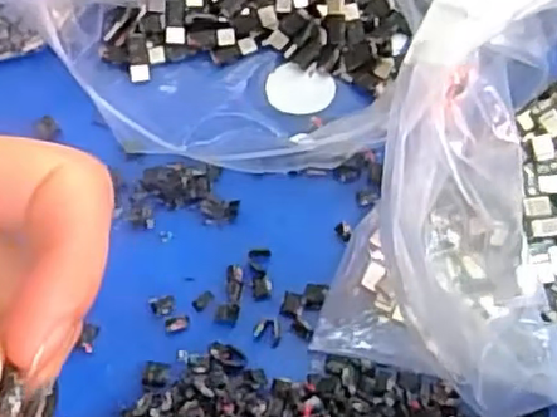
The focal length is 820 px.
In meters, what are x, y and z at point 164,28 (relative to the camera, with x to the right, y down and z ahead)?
(-0.050, -0.080, 0.366)

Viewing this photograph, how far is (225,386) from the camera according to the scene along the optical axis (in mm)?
293

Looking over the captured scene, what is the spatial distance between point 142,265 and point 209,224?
3.1 cm

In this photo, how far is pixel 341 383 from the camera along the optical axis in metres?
0.289

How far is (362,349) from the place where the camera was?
0.297m

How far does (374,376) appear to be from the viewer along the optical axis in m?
0.295

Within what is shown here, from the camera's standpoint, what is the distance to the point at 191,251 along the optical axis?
325 mm

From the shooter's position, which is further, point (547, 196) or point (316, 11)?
point (316, 11)

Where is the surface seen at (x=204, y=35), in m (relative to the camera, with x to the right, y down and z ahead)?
(-0.032, -0.076, 0.363)

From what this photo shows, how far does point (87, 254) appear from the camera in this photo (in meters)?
0.171

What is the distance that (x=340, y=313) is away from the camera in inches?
11.95

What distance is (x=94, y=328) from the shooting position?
31.1cm

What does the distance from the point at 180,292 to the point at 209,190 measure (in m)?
0.046

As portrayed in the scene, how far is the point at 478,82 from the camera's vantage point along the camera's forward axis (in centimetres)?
28.3

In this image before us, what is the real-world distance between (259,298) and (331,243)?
0.035 meters

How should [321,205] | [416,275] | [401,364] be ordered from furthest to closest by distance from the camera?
[321,205]
[401,364]
[416,275]

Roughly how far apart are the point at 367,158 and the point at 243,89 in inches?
2.58

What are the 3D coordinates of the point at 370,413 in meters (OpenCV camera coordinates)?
(0.032, 0.072, 0.284)

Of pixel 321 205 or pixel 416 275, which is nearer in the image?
pixel 416 275

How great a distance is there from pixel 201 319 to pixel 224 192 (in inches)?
2.22

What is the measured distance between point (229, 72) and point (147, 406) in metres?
0.149

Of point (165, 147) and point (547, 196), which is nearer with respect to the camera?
point (547, 196)

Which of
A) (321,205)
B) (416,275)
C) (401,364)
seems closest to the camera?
(416,275)
